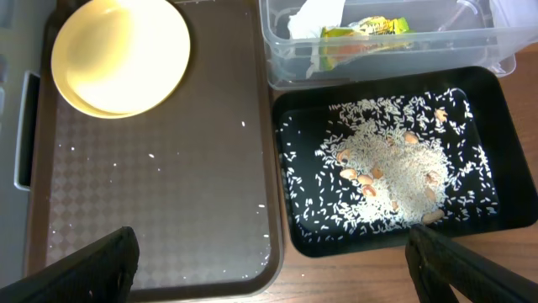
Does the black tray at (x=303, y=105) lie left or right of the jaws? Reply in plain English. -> From the hand's current position, the black tray at (x=303, y=105) is to the right.
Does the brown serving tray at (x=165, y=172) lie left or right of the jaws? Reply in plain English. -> From the hand's current position, the brown serving tray at (x=165, y=172) is to the left.
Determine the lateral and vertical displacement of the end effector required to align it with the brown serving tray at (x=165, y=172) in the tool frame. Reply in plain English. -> To line the gripper up with the brown serving tray at (x=165, y=172) in its own frame, it should move 12.9 cm to the left and 9.6 cm down.
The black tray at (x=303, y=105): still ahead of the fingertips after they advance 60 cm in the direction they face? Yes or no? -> no
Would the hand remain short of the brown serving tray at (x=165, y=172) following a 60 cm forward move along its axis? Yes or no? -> no
